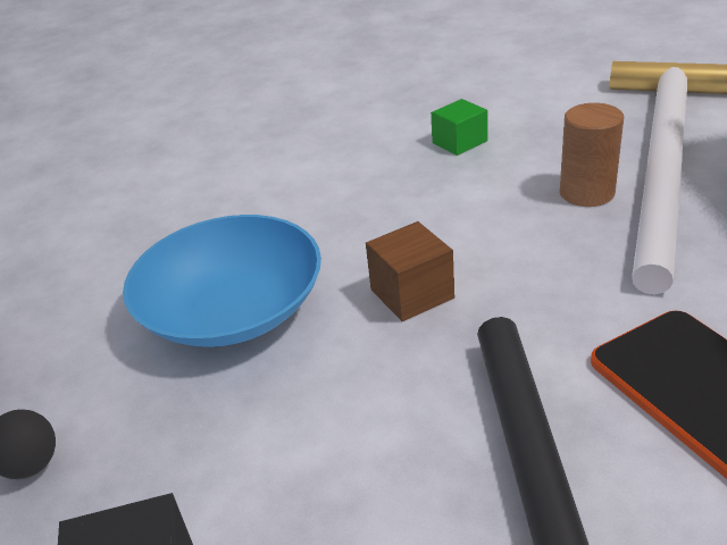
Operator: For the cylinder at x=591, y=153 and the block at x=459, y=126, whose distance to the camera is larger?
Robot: The block
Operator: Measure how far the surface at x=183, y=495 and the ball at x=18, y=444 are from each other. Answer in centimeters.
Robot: 9.6 centimeters
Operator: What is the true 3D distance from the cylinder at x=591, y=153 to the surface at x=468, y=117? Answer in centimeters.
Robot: 13.3 centimeters
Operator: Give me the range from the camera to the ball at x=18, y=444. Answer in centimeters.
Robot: 42.5 centimeters
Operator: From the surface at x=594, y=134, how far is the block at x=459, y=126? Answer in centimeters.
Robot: 13.8 centimeters
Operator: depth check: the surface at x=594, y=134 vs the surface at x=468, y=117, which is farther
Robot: The surface at x=468, y=117
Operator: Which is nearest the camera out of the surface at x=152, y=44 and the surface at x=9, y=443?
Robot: The surface at x=9, y=443
